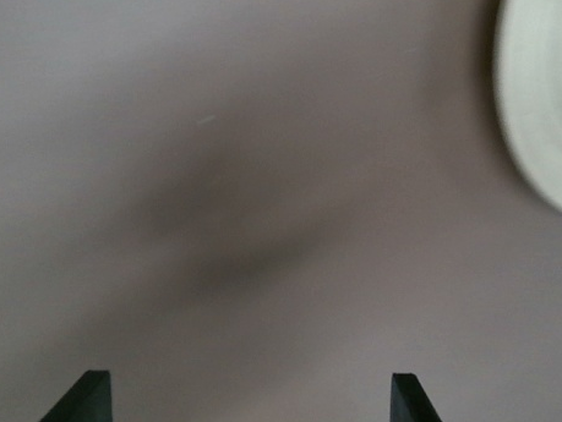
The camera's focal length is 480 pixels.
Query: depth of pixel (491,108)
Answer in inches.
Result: The camera is 14 in from pixel (491,108).
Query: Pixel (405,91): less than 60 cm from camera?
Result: Yes.
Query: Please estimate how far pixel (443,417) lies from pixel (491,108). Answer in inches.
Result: My estimate is 11 in.
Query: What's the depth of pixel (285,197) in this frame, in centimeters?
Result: It's roughly 34 cm from the lens.
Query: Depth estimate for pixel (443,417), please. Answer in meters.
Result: The depth is 0.45 m.
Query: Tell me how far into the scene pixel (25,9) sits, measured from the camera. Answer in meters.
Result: 0.26 m from the camera.
